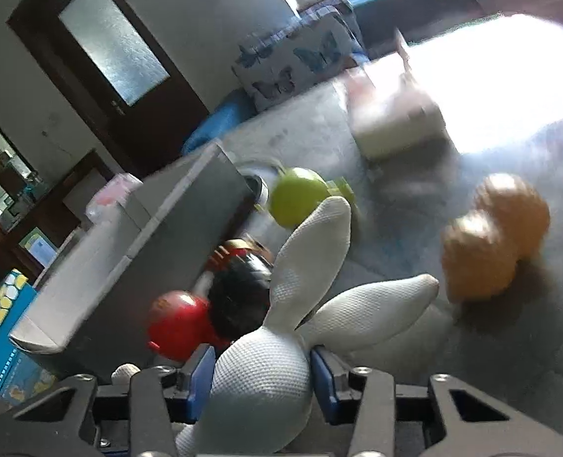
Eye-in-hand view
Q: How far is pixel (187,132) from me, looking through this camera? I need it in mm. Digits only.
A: 2415
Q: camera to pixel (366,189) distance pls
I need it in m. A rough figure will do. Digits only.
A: 0.29
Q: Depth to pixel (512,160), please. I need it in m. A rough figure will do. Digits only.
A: 0.22
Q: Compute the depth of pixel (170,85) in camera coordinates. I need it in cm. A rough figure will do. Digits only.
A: 225
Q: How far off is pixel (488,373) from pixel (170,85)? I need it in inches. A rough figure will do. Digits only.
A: 98
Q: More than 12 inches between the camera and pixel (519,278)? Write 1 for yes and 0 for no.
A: 0
